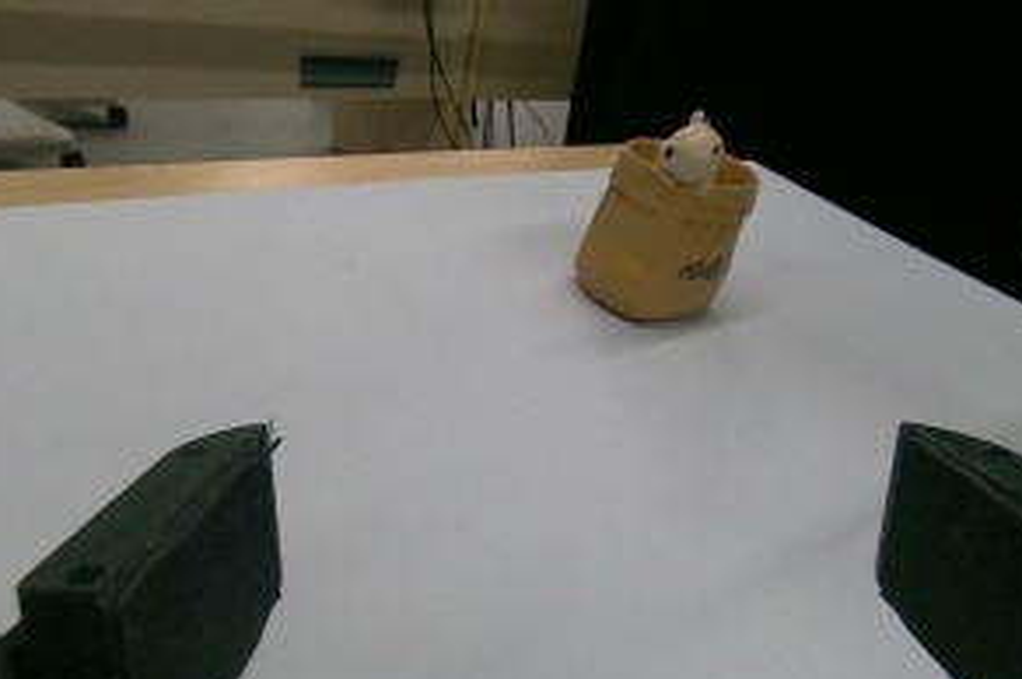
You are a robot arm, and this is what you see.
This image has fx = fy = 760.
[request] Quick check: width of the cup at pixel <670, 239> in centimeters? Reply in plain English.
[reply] That'd be about 7.0 centimetres.
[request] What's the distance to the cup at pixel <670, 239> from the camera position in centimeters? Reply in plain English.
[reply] Around 37.6 centimetres.
